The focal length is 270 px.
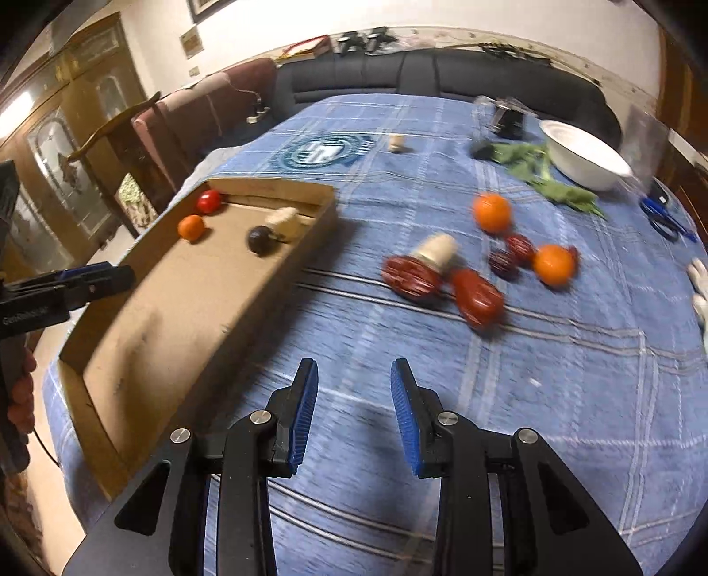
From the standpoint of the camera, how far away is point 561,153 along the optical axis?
230 millimetres

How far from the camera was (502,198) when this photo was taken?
0.198 meters

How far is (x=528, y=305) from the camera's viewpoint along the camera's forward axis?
6.58 inches

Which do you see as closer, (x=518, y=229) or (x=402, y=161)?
(x=518, y=229)

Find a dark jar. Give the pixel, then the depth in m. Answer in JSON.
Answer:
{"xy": [509, 118], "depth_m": 0.299}

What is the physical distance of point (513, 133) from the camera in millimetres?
316

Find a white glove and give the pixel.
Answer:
[702, 284]

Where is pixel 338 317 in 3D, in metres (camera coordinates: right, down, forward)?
(-0.009, 0.015, 0.187)

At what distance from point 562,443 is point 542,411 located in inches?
1.07

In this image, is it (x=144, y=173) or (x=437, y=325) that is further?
(x=144, y=173)

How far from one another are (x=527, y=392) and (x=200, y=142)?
5.300ft

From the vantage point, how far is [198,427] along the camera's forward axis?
0.146 m

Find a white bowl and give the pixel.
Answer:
[584,160]

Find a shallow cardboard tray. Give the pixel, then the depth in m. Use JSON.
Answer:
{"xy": [310, 231], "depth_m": 0.197}

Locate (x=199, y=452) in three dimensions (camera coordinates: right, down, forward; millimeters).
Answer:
(-46, 47, 62)

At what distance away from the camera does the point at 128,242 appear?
1799 millimetres

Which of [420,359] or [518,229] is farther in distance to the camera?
[518,229]

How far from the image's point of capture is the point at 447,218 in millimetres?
228

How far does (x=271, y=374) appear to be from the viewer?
16.7 centimetres

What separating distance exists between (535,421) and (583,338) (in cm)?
7.6

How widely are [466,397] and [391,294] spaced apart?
0.286ft
